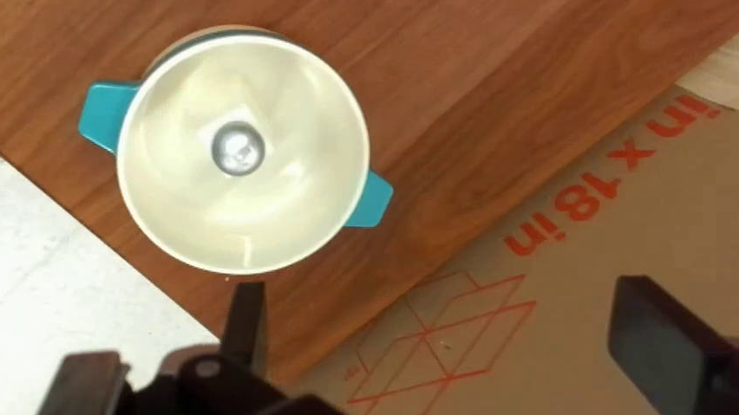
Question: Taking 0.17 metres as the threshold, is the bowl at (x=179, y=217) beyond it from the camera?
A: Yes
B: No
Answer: A

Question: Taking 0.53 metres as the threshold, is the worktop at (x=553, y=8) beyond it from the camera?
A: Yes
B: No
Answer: B

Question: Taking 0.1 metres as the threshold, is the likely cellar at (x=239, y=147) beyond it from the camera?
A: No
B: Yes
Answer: B

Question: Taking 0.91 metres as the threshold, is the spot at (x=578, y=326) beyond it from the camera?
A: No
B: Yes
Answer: A

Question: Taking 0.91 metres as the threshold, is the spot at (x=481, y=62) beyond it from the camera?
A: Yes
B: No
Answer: B

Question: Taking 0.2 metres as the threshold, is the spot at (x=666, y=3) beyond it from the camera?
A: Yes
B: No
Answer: A

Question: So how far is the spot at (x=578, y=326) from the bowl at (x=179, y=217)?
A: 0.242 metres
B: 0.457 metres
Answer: A

